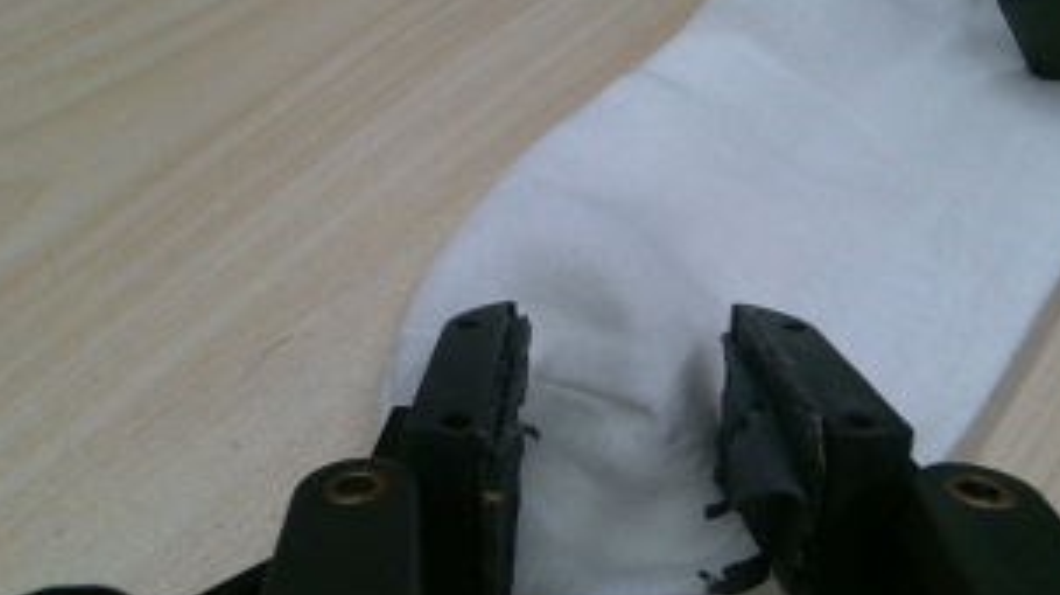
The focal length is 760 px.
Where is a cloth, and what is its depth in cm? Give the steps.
Pixel: (830, 169)
Endpoints: (663, 53), (989, 395)
Span in the image = √((989 - 663)² + (395 - 53)²) = 472 px
Actual span ≈ 8.1 cm
Depth = focal length × actual span / span in the image = 760 × 8.1 / 472 = 13.0 cm
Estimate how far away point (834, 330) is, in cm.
10.8
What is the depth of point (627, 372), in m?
0.098
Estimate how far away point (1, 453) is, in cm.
11.3
